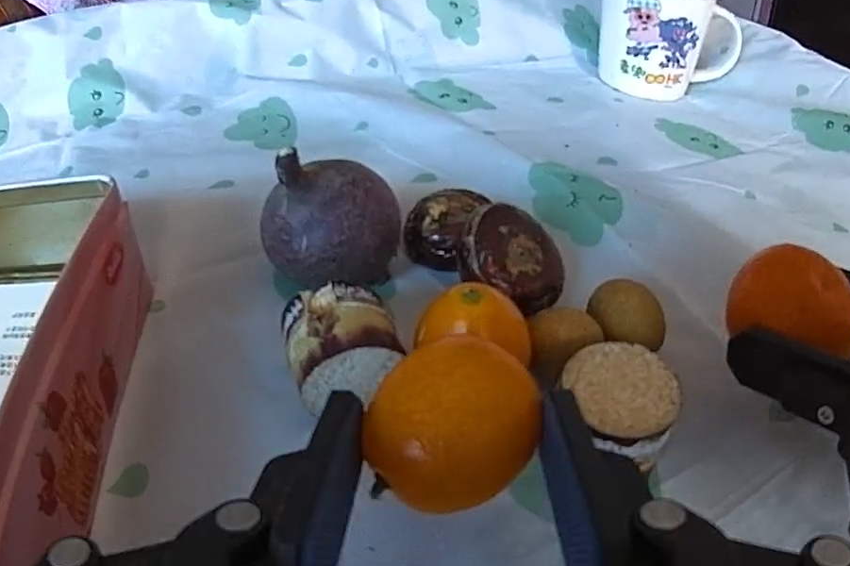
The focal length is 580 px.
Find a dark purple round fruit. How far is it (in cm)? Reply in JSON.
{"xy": [327, 226], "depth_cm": 18.4}
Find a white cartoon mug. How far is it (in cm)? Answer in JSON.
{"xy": [658, 14], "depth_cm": 37.1}
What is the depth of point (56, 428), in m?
0.115
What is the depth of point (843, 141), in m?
0.334
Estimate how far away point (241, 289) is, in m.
0.207
